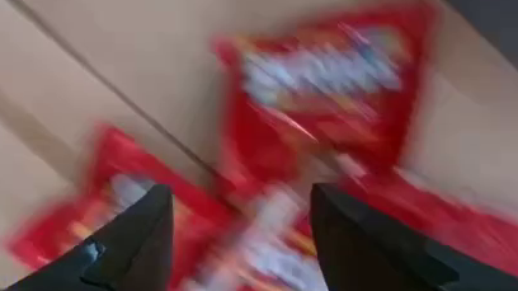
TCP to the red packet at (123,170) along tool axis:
5 cm.
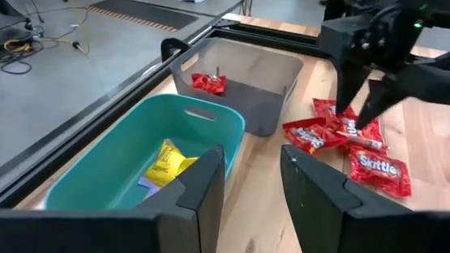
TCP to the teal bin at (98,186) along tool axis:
15 cm.
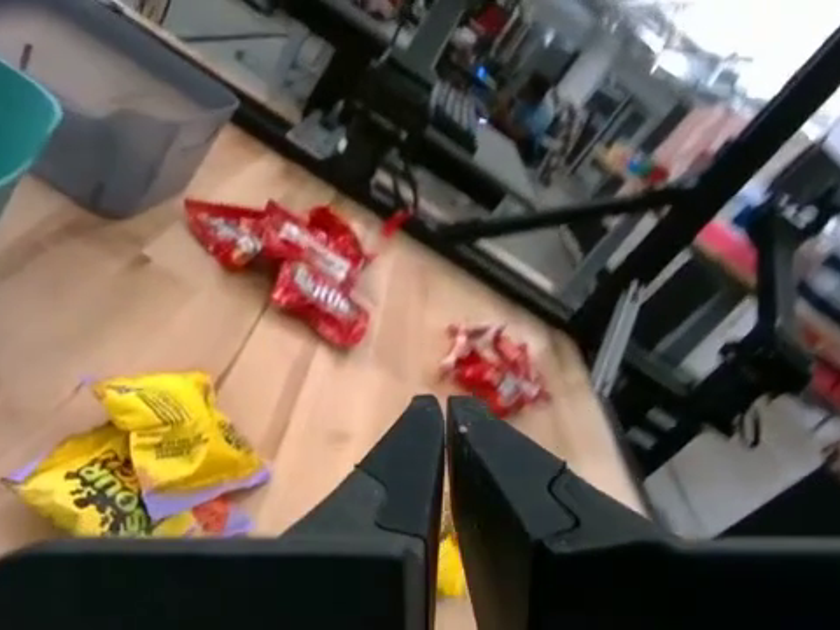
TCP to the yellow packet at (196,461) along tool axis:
11 cm.
